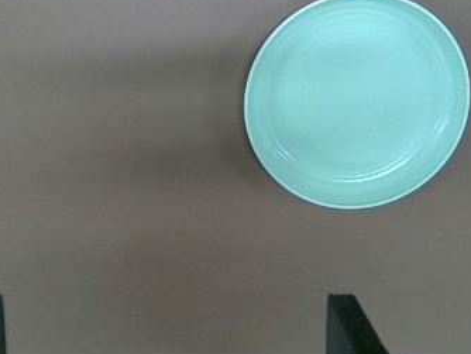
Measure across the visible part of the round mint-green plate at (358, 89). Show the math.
True span ≈ 19.5 cm
Edges: (244, 100), (468, 100)
Apparent span = 468 - 244 = 224 px
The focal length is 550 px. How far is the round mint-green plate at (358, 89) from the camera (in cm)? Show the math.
Distance from the camera = focal length · true span / apparent span = 550 · 19.5 / 224 = 47.9 cm
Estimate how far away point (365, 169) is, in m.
0.510
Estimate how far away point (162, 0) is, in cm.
48.5
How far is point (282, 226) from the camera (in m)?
0.534
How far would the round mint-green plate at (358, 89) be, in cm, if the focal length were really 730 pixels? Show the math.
Distance from the camera = focal length · true span / apparent span = 730 · 19.5 / 224 = 63.5 cm
